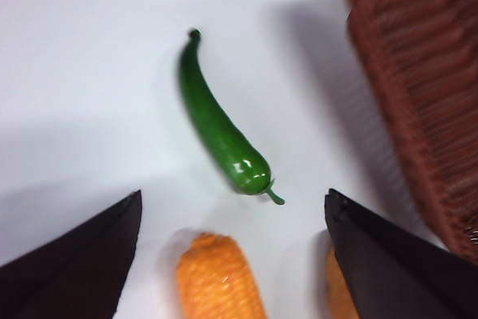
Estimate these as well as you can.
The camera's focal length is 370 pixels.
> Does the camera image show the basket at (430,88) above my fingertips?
Yep
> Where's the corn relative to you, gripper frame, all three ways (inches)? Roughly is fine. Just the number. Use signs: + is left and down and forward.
(0, 4, 2)
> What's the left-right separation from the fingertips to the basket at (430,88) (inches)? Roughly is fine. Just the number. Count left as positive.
-8
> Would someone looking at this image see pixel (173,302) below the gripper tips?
Yep
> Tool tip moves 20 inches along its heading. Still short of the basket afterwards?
Nope
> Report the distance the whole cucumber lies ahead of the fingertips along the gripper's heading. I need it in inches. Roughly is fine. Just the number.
6
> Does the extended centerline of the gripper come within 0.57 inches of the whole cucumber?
Nope
